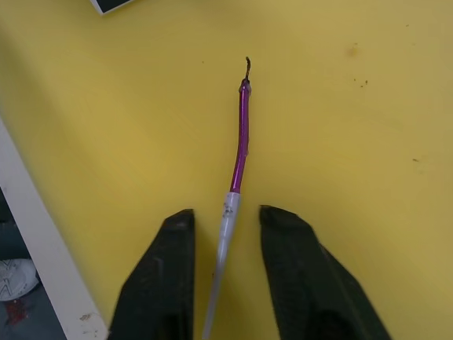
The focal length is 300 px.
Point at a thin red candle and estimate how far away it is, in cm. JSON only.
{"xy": [242, 148], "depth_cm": 10.9}
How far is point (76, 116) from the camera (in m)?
0.13
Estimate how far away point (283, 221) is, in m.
0.09
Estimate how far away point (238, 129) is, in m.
0.12
